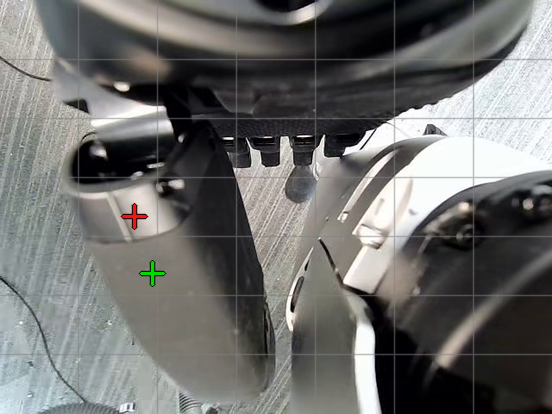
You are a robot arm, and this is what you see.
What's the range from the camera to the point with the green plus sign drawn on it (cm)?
4.7 cm.

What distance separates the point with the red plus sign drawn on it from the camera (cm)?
4.1 cm.

